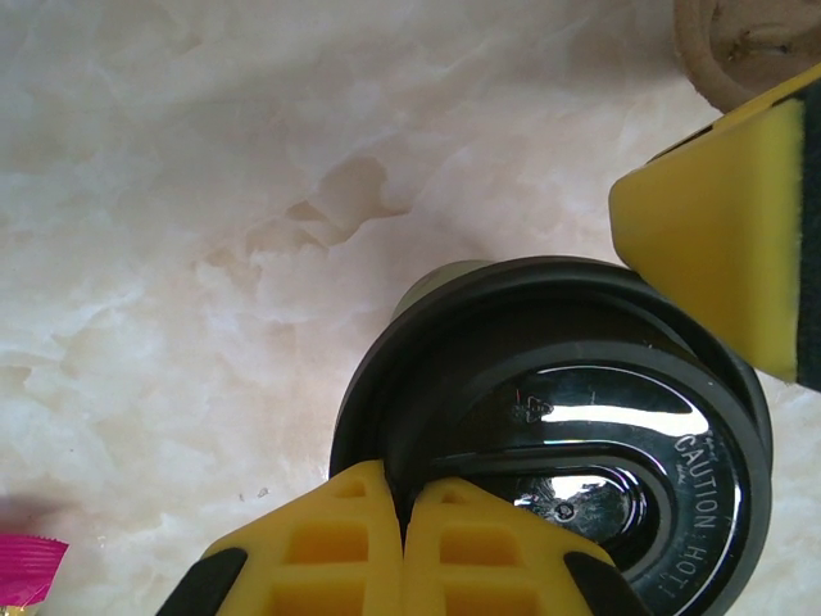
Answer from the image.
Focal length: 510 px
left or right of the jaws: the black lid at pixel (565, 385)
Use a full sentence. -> To center on the black lid at pixel (565, 385), the arm must translate right.
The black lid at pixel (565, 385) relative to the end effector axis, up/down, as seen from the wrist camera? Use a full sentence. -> Seen from the wrist camera, the black lid at pixel (565, 385) sits off the gripper axis vertically, at 24 mm up.
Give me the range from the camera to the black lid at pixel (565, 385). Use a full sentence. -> From where the picture was taken, the black lid at pixel (565, 385) is about 84 mm away.
